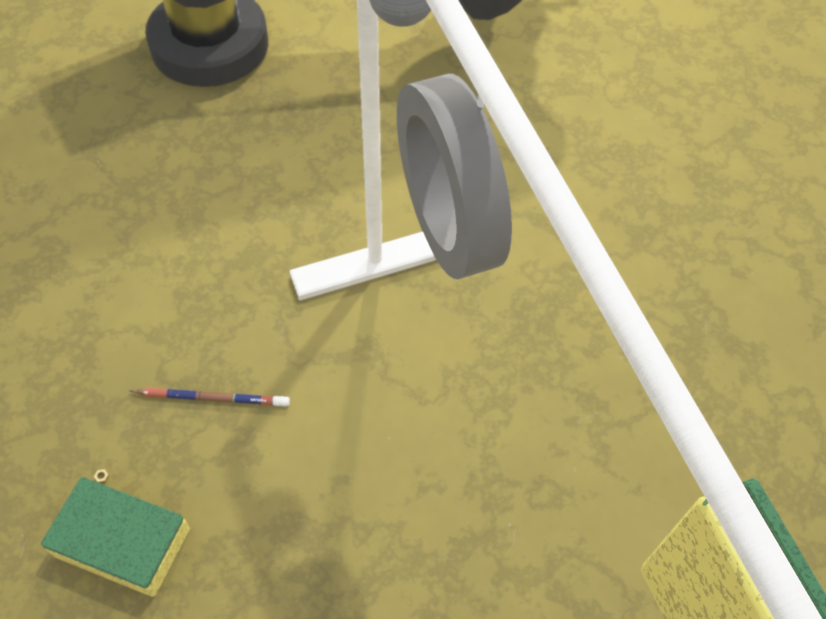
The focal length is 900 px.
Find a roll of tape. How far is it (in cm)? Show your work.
Location: (465, 171)
Edge pixels: (428, 79), (481, 271)
Span in pixels = √((481 - 428)² + (271 - 79)²) = 199 px
Actual span ≈ 10.3 cm
Depth = focal length · actual span / span in pixels = 900 · 10.3 / 199 = 46.6 cm
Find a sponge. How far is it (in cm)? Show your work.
Location: (116, 536)
Edge pixels: (59, 512), (173, 558)
Span in pixels = √((173 - 59)² + (558 - 512)²) = 123 px
Actual span ≈ 9.6 cm
Depth = focal length · actual span / span in pixels = 900 · 9.6 / 123 = 70.2 cm
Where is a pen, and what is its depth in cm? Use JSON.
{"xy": [212, 396], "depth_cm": 78.2}
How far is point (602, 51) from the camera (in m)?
1.028
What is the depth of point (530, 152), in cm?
39.8
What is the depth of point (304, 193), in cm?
91.1
